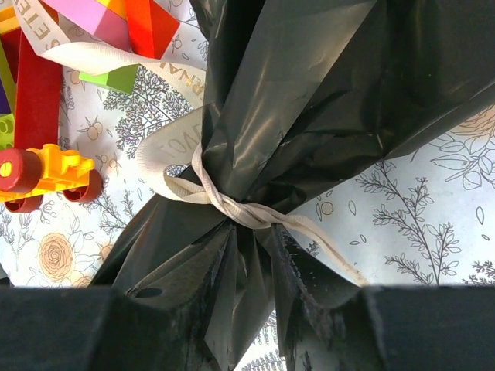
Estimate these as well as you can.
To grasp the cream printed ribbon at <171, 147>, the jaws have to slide left.
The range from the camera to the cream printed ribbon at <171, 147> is 16 centimeters.
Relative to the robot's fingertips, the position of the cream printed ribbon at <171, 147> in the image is higher.
